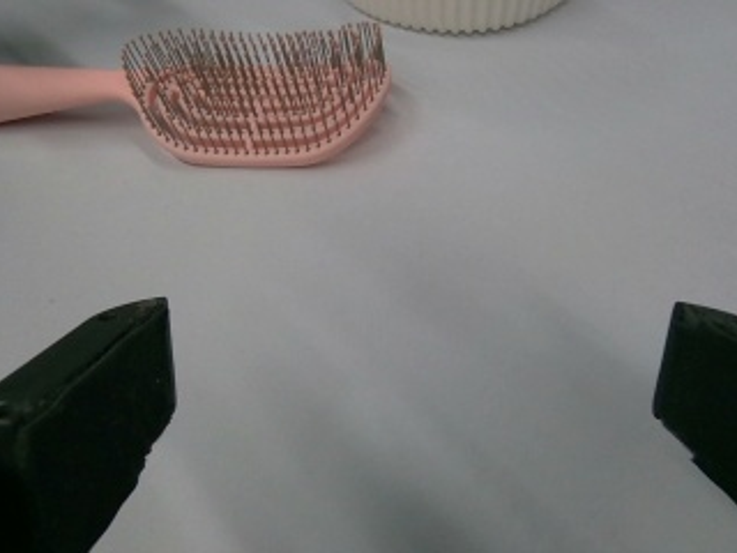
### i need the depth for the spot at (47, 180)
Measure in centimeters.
The camera is 23.5 centimeters from the spot at (47, 180).

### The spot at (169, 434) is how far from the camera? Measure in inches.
Its depth is about 6.0 inches.

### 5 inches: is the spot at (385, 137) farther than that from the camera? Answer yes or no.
Yes

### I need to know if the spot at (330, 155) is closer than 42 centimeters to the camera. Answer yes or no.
Yes

